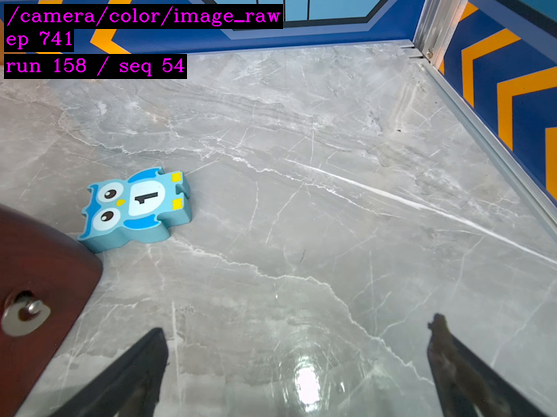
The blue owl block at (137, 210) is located 15.2 cm from the end effector's fingertips.
